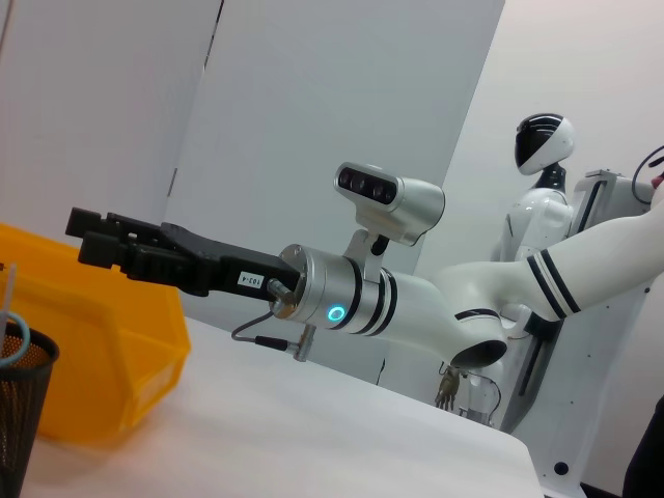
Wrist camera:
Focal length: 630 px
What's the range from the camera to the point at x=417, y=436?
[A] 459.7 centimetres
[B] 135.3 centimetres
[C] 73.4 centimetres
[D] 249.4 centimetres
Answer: [C]
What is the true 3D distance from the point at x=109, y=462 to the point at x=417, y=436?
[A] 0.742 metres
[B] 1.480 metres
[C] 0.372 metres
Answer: [C]
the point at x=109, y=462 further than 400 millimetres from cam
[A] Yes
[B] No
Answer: [A]
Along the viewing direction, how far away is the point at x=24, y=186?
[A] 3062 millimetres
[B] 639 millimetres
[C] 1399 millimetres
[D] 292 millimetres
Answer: [B]
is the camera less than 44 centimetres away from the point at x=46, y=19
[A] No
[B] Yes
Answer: [A]
